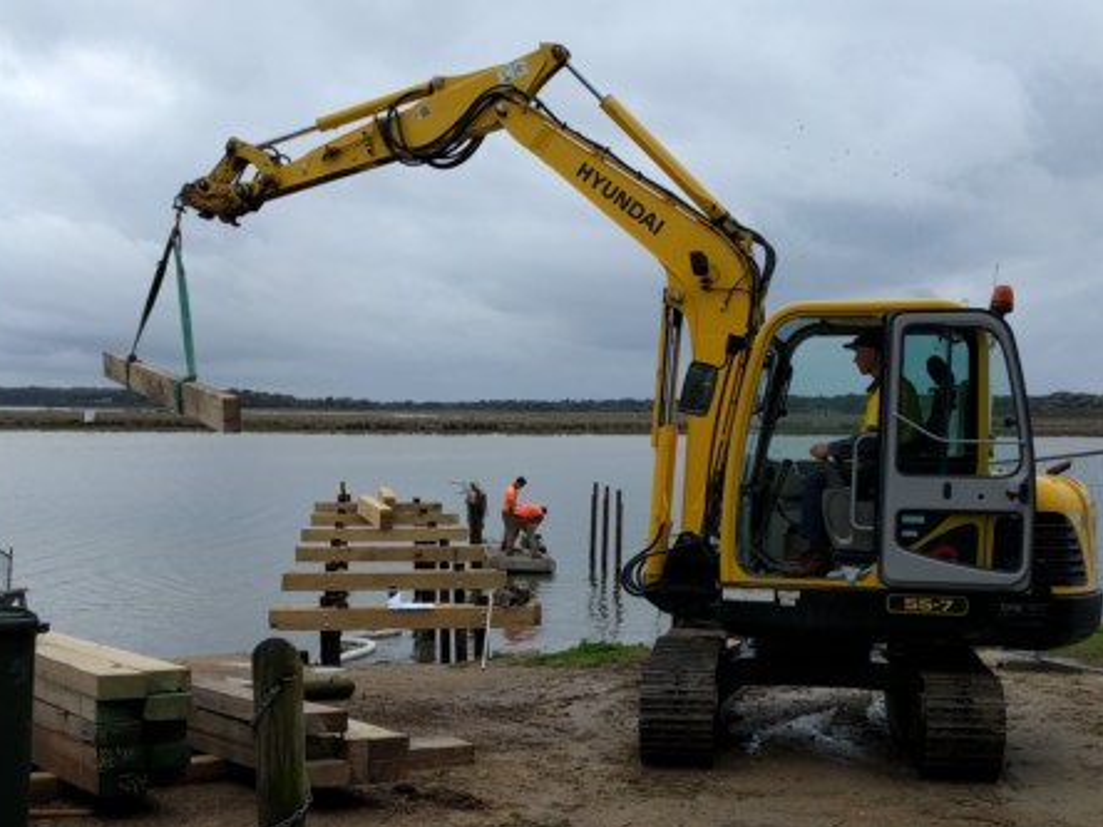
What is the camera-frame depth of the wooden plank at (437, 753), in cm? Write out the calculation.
Edges: (407, 754), (475, 751)
True span across the line of sight: about 37.5 cm
Apparent span = sqrt((475 - 407)^2 + (754 - 751)^2) = 68 px
Focal length: about 1470 px
Depth = focal length * true span / apparent span = 1470 * 37.5 / 68 = 810.7 cm
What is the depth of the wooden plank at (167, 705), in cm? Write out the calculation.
Edges: (143, 708), (189, 706)
True span across the line of sight: about 22.3 cm
Apparent span = sqrt((189 - 143)^2 + (708 - 706)^2) = 46 px
Depth = focal length * true span / apparent span = 1470 * 22.3 / 46 = 712.6 cm
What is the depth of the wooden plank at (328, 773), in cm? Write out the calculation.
Edges: (307, 773), (351, 773)
True span across the line of sight: about 22.1 cm
Apparent span = 351 - 307 = 44 px
Depth = focal length * true span / apparent span = 1470 * 22.1 / 44 = 738.3 cm
